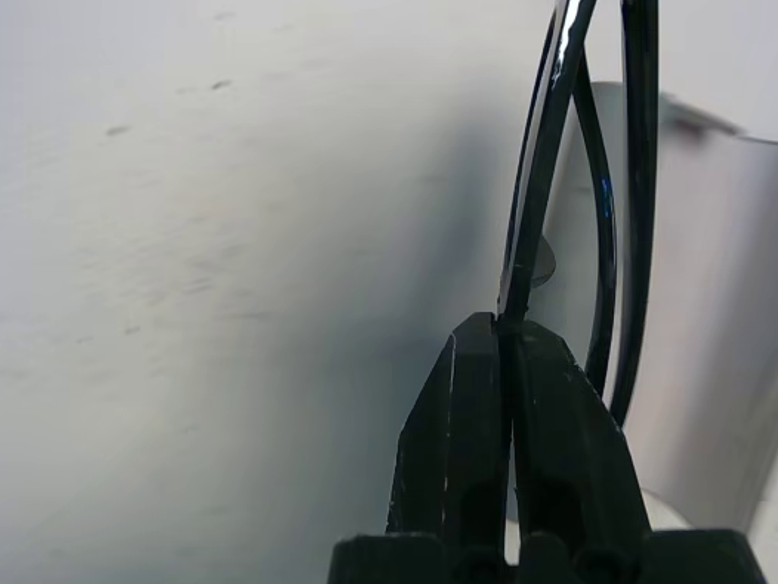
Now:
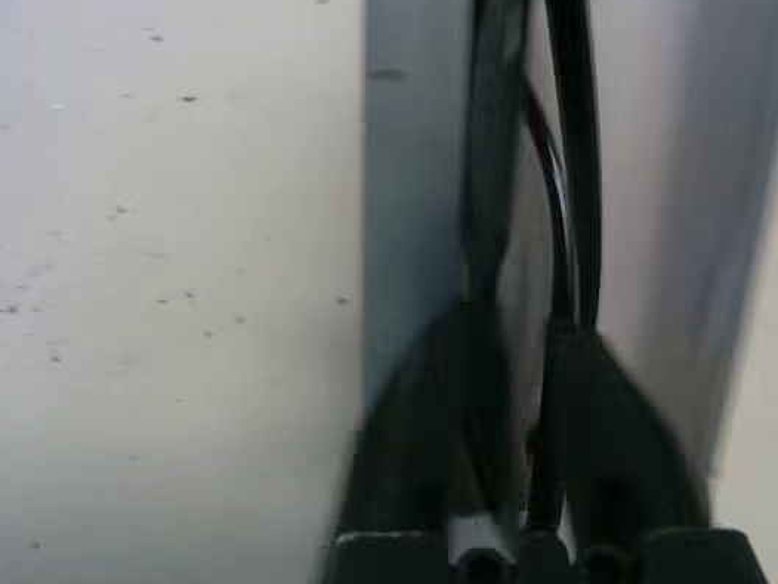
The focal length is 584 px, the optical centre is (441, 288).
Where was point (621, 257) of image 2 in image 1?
[689, 336]
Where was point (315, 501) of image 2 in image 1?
hidden
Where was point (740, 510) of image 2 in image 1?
hidden
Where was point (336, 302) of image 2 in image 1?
hidden
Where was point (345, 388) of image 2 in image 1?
hidden
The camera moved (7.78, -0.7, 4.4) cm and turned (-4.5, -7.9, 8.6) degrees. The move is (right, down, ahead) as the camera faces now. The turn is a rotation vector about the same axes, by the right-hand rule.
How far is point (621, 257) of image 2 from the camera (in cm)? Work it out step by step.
Match in image 1: (689, 336)
Lens distortion: small
Without the rotation = (689, 336) rotated by (4.5, 7.9, -8.6) degrees = (791, 245)
Parallax in x = 791 - 621 = 170 px
Pixels from centre = 791 - 441 = 350 px
Depth = (focal length × move right - pixels from centre × move ahead) / parallax = (584 × 7.78 - 350 × 4.4) / 170 = (4543.52 - 1540) / 170 = 3003.52 / 170 = 17.7 cm
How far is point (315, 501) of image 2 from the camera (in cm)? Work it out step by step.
Match in image 1: hidden, so can't triangulate
Estimated depth ≈ 17.7 cm
